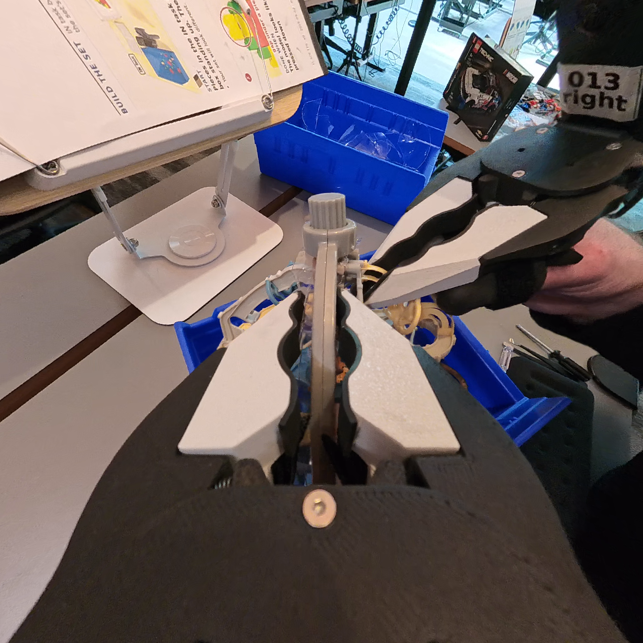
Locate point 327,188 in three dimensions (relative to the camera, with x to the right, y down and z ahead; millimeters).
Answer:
(10, -225, 456)

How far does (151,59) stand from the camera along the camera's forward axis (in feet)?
0.685

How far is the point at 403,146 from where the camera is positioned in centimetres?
52.0

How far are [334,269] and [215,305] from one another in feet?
0.857

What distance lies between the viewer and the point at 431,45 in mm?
3741

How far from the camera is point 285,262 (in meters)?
0.397

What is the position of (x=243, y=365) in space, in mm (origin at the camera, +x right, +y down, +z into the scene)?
(-25, 14, 86)

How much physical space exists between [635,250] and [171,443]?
0.267 m

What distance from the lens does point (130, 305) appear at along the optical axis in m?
0.331

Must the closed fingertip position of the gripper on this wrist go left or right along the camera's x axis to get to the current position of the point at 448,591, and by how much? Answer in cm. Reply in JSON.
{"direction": "right", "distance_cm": 1.9}

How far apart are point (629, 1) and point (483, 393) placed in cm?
31.1

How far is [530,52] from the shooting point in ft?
13.104

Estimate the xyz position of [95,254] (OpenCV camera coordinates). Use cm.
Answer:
(-29.6, -8.8, 35.3)

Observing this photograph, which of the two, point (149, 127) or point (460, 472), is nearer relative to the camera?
point (460, 472)

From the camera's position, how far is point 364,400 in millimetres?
75

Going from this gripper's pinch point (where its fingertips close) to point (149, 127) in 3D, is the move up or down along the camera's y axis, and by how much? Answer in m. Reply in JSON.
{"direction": "up", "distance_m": 0.135}

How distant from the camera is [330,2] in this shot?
1972 mm

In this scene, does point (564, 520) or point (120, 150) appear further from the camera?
point (564, 520)

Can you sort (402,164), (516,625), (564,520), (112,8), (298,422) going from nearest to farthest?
(516,625)
(298,422)
(112,8)
(564,520)
(402,164)

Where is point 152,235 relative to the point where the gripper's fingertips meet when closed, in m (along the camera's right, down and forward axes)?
(-0.238, -0.105, 0.227)

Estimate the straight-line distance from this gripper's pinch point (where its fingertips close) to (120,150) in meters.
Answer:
0.192

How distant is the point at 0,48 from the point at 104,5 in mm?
75

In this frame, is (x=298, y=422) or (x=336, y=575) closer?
(x=336, y=575)

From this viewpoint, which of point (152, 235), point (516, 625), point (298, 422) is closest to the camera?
point (516, 625)

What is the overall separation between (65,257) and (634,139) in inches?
21.15

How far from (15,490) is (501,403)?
47.8 centimetres

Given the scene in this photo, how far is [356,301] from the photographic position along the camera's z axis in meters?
0.120
